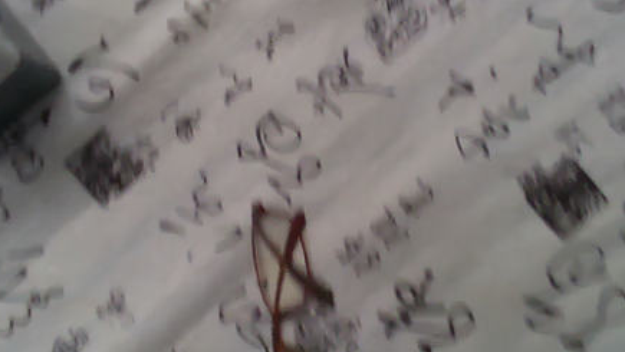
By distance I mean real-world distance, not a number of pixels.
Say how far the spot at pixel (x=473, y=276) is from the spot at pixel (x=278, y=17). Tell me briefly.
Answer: Just about 0.165 m.
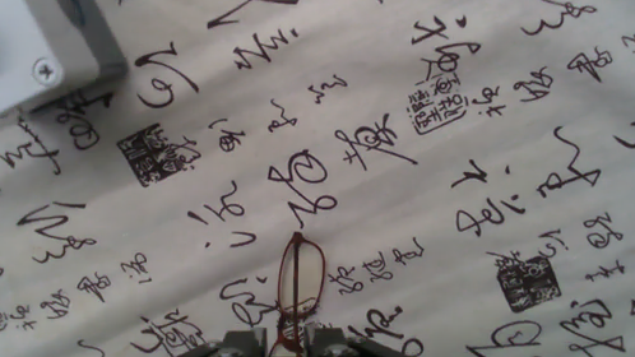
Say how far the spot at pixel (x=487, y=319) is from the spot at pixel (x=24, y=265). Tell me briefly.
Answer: Just about 0.284 m.
